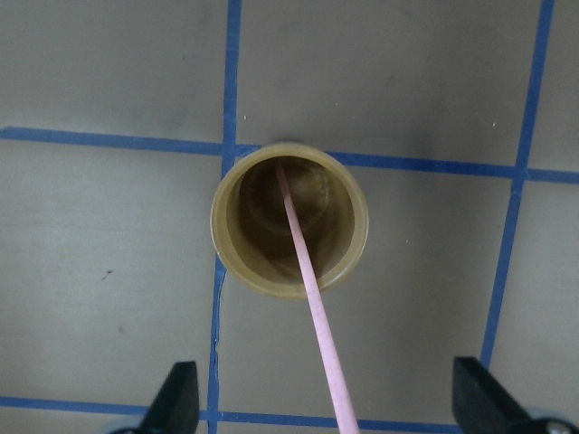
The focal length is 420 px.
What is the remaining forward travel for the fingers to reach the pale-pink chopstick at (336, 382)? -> About 0.02 meters.
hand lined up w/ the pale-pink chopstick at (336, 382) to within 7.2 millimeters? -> no
